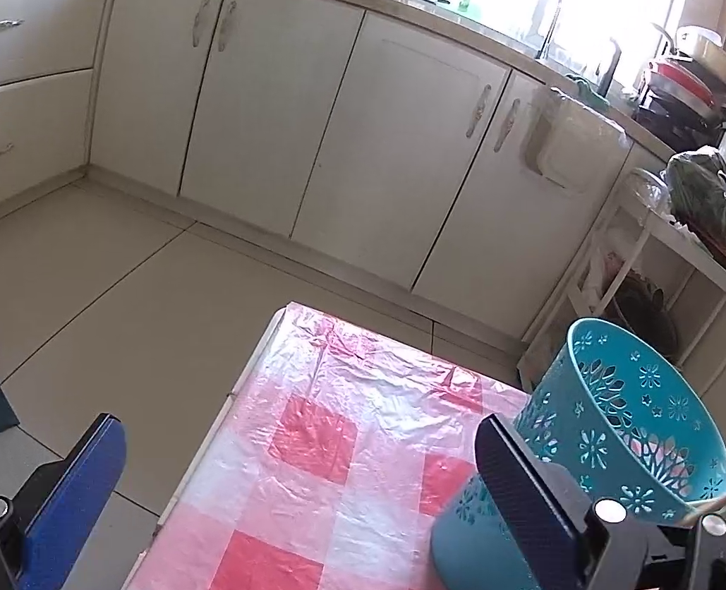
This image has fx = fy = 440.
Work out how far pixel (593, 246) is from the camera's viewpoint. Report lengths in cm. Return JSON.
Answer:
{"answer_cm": 103.6}
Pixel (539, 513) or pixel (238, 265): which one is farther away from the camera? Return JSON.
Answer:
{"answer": "pixel (238, 265)"}
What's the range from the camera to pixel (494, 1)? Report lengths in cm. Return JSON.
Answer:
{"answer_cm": 127.2}
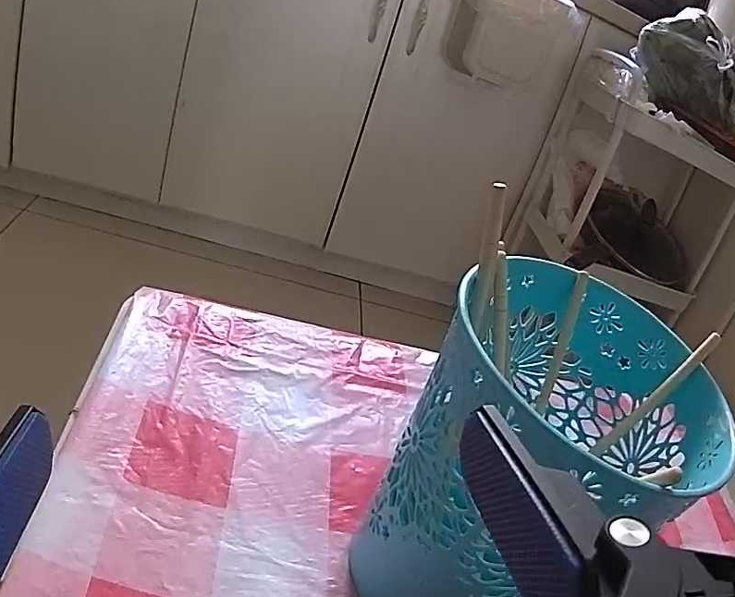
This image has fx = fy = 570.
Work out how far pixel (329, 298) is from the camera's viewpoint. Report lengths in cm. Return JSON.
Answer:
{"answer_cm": 123.6}
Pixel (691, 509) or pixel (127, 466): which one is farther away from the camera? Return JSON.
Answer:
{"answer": "pixel (691, 509)"}
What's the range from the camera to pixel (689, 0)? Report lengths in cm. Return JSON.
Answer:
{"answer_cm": 119.8}
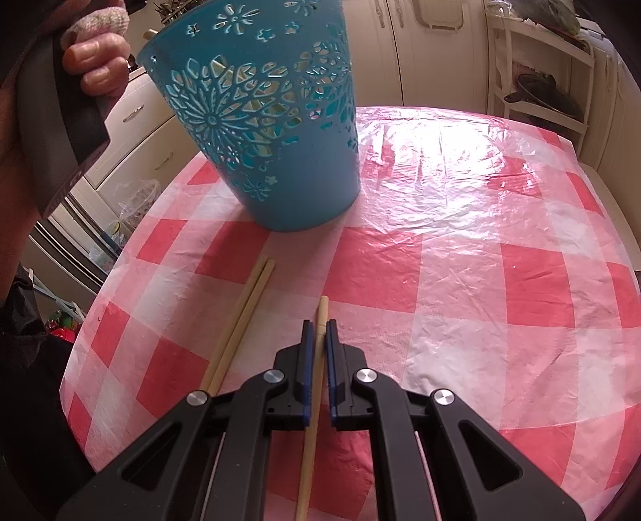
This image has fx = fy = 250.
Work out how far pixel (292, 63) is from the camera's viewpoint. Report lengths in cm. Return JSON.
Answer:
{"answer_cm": 8.2}
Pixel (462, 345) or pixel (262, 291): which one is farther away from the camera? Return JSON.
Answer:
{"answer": "pixel (262, 291)"}
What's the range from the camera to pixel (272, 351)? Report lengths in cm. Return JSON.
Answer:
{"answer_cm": 13.2}
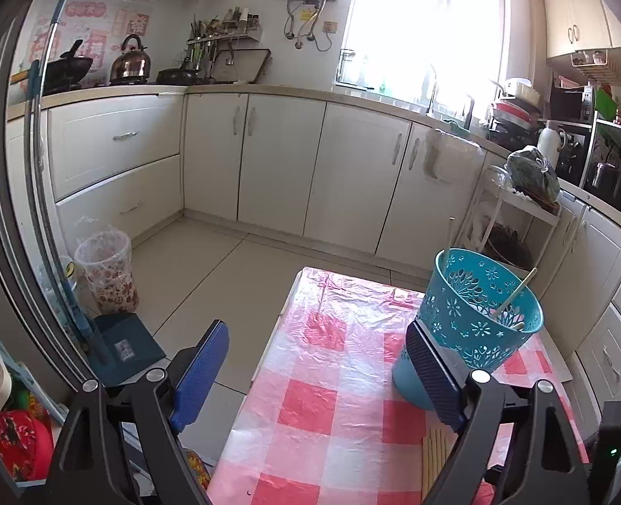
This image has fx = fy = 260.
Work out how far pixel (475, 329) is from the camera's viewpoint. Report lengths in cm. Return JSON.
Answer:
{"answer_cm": 16.8}
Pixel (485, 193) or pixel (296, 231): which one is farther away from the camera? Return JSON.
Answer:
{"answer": "pixel (296, 231)"}
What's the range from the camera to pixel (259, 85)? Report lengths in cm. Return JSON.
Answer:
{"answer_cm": 97.1}
